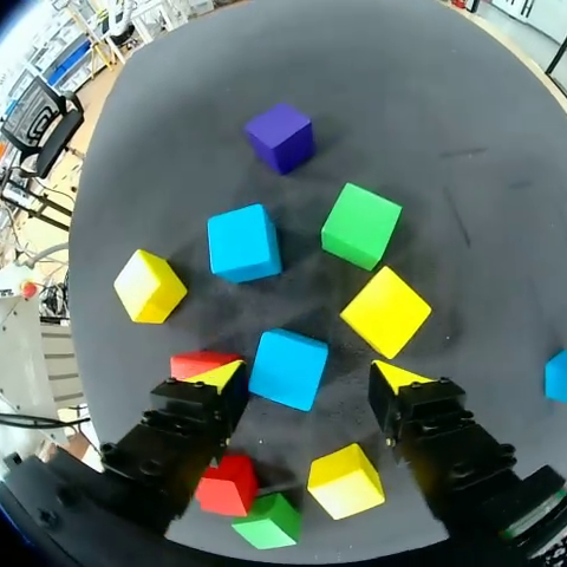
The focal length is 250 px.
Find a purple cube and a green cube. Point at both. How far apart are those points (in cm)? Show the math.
Purple cube: at (280, 136), depth ≈ 12.5 cm
Green cube: at (363, 226), depth ≈ 11.1 cm
Offset across the image ≈ 7.0 cm
Depth offset = 12.5 − 11.1 = 1.4 cm
Straight-line distance = √(offset across the image² + depth offset²) = √(7.0² + 1.4²) = 7.1 cm
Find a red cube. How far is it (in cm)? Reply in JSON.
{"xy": [197, 360], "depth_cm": 10.3}
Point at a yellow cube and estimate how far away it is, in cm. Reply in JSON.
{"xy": [388, 311], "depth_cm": 10.2}
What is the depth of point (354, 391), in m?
0.124
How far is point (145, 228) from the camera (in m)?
0.153
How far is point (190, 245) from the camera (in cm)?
14.7
